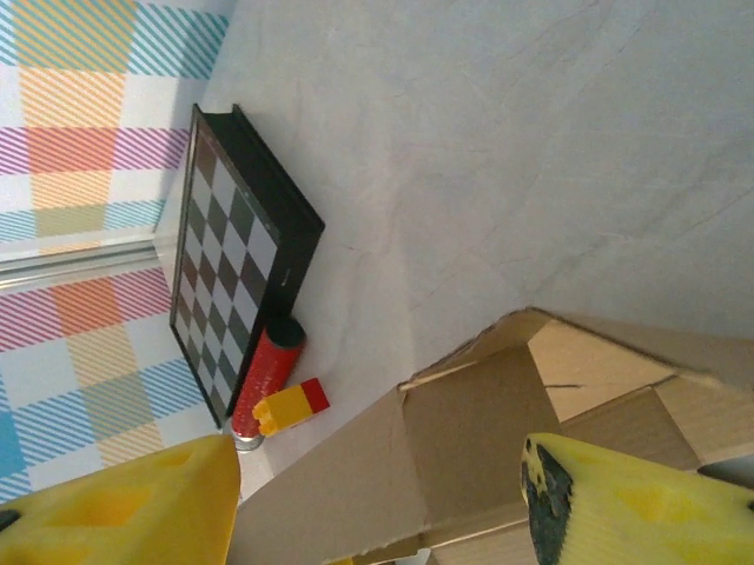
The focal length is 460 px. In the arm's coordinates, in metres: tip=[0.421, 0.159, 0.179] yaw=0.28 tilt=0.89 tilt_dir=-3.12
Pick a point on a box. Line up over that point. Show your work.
Box: at (430, 432)
Where the gripper would land: (674, 299)
Offset right in the picture ≈ -0.019 m
Offset up in the picture ≈ -0.018 m
Picture right, in the arm's axes = (cos(yaw), sin(yaw)) = (cos(0.28), sin(0.28)) = (0.961, 0.276)
Picture up, in the arm's axes = (-sin(yaw), cos(yaw)) = (-0.276, 0.961)
Move = offset right * picture right + offset up * picture up = -0.019 * (0.961, 0.276) + (-0.018) * (-0.276, 0.961) = (-0.013, -0.023) m
Target = tip + move = (0.421, 0.159) + (-0.013, -0.023) = (0.408, 0.136) m
Distance to move = sqrt((-0.013)^2 + (-0.023)^2) = 0.026 m
Lined up before the move (within 0.02 m)? 0.026 >= 0.02, so no
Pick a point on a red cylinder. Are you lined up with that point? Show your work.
Red cylinder: at (284, 338)
Where the gripper would land: (674, 299)
Offset right in the picture ≈ -0.306 m
Offset up in the picture ≈ -0.101 m
Picture right, in the arm's axes = (cos(yaw), sin(yaw)) = (cos(0.28), sin(0.28)) = (0.961, 0.276)
Picture up, in the arm's axes = (-sin(yaw), cos(yaw)) = (-0.276, 0.961)
Move = offset right * picture right + offset up * picture up = -0.306 * (0.961, 0.276) + (-0.101) * (-0.276, 0.961) = (-0.266, -0.182) m
Target = tip + move = (0.421, 0.159) + (-0.266, -0.182) = (0.155, -0.023) m
Distance to move = sqrt((-0.266)^2 + (-0.182)^2) = 0.322 m
Lined up (within 0.02 m)? 0.322 >= 0.02, so no
